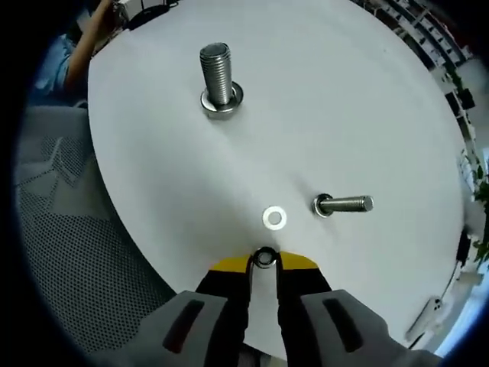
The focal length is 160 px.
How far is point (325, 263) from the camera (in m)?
0.126
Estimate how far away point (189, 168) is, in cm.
12.6
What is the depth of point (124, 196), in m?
0.116
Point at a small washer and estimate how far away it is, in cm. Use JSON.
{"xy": [270, 210], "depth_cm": 12.8}
